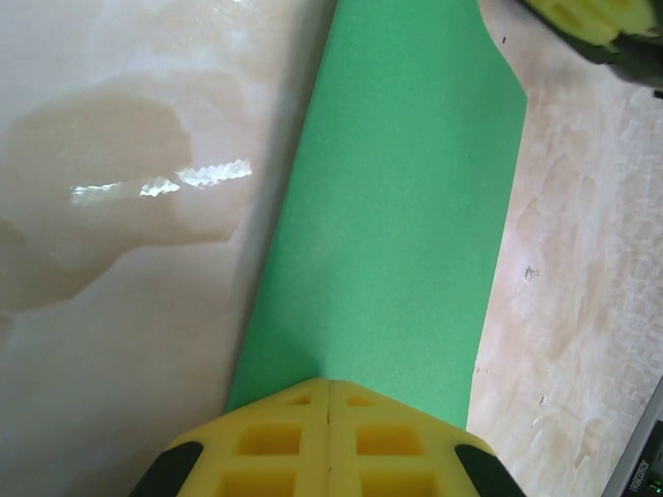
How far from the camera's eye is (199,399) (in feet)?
0.246

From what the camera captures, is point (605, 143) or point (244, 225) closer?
point (244, 225)

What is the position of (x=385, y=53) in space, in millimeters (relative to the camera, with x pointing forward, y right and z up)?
(93, 14, 46)

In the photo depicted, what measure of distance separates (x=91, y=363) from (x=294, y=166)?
0.163 feet

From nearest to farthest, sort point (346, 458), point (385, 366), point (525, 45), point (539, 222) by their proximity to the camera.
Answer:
point (346, 458) → point (385, 366) → point (525, 45) → point (539, 222)

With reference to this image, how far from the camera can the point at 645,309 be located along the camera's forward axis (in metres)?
0.322

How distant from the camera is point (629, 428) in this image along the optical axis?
339mm

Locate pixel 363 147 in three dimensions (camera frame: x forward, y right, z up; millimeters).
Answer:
(93, 9, 24)

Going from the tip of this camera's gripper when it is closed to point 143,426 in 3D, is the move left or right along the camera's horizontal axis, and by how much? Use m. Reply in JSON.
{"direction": "left", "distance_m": 0.032}

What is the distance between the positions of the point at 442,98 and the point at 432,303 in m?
0.058

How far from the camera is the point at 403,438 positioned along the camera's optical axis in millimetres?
72

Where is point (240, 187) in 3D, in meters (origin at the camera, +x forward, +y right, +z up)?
(0.075, -0.016, 0.012)

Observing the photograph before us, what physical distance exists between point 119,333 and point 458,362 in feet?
0.349

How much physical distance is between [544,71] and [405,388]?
12.8 centimetres

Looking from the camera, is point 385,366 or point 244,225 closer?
point 244,225

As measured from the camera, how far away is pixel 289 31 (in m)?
0.078

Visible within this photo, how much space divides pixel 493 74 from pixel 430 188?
0.153 ft

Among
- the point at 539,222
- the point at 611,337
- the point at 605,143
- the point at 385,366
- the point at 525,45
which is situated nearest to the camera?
the point at 385,366

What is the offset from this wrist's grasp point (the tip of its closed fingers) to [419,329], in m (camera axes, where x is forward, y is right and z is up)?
(0.023, 0.026, 0.012)

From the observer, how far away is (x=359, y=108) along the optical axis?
91 millimetres

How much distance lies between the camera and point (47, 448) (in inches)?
2.35

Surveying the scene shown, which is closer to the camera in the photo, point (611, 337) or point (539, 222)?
point (539, 222)

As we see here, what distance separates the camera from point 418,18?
0.098m

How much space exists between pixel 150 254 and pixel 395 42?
0.072 metres

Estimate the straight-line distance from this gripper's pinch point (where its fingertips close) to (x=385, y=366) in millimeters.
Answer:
22

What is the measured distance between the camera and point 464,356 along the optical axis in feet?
0.448

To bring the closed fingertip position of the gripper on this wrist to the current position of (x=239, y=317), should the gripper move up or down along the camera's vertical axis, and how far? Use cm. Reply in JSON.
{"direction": "up", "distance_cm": 2.2}
